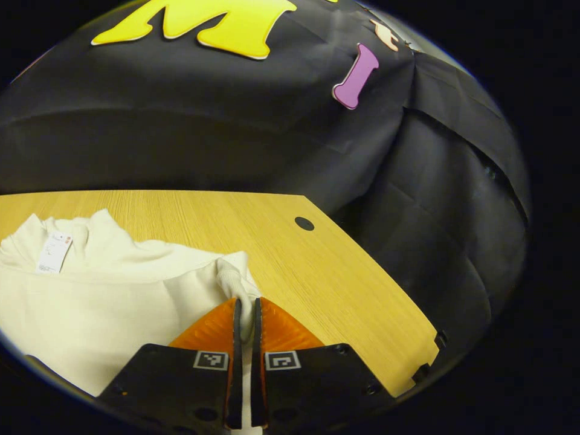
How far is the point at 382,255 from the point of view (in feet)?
2.377

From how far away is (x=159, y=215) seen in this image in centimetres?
26.0

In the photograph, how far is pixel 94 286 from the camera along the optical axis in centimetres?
11.0

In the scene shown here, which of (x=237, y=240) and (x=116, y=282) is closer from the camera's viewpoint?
(x=116, y=282)

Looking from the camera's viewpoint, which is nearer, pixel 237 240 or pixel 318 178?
pixel 237 240

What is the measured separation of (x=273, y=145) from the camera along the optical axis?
0.411 meters

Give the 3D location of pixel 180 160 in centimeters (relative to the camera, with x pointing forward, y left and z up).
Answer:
(30.8, 20.2, 12.6)

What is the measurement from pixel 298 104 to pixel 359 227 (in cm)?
58.3

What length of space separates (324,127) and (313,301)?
1.495 ft

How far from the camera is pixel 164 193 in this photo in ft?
1.002

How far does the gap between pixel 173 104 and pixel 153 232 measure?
0.800 feet

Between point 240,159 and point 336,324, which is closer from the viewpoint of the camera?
point 336,324

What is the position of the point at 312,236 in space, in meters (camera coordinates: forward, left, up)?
(0.414, -0.050, -0.046)

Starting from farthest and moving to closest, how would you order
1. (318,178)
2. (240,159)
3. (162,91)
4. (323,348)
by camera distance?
1. (318,178)
2. (240,159)
3. (162,91)
4. (323,348)

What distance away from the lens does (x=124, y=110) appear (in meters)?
0.172

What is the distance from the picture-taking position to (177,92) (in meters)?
0.214

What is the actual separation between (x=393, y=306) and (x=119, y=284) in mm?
468

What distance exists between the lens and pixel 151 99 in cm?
19.2

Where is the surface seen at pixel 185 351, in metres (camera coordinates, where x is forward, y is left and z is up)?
(0.054, 0.041, -0.067)

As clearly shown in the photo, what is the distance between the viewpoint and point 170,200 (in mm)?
301

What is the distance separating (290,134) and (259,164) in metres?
0.110

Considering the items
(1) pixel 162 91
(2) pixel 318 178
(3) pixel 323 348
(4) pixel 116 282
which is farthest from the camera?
(2) pixel 318 178

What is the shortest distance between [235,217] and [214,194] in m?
0.082
